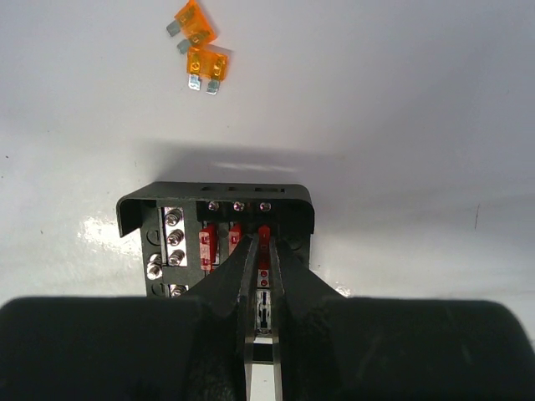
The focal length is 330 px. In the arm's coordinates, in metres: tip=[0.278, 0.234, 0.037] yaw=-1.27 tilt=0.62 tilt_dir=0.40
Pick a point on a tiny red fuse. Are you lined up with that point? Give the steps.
Tiny red fuse: at (206, 234)
Where the gripper would land if lowered straight down: (257, 242)
Gap right in the picture ≈ -0.023 m
Gap up in the picture ≈ 0.002 m
Picture right, in the arm's axes = (cos(yaw), sin(yaw)) = (cos(-1.27), sin(-1.27)) = (0.296, -0.955)
Picture up, in the arm's axes = (-sin(yaw), cos(yaw)) = (0.955, 0.296)
Move = gap right × picture right + gap up × picture up = -0.023 × (0.296, -0.955) + 0.002 × (0.955, 0.296) = (-0.005, 0.023) m
New position = tip + move = (0.278, 0.234) + (-0.005, 0.023) = (0.273, 0.257) m
Length of the move = √((-0.005)² + 0.023²) = 0.024 m
Lined up (within 0.02 m)? 0.024 ≥ 0.02, so no
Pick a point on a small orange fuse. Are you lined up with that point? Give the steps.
Small orange fuse: at (209, 64)
Where the gripper would land if lowered straight down: (257, 242)
Gap right in the picture ≈ -0.024 m
Gap up in the picture ≈ 0.079 m
Picture right, in the arm's axes = (cos(yaw), sin(yaw)) = (cos(-1.27), sin(-1.27)) = (0.296, -0.955)
Picture up, in the arm's axes = (-sin(yaw), cos(yaw)) = (0.955, 0.296)
Move = gap right × picture right + gap up × picture up = -0.024 × (0.296, -0.955) + 0.079 × (0.955, 0.296) = (0.068, 0.046) m
New position = tip + move = (0.278, 0.234) + (0.068, 0.046) = (0.346, 0.280) m
Length of the move = √(0.068² + 0.046²) = 0.082 m
Lined up (within 0.02 m)? 0.082 ≥ 0.02, so no
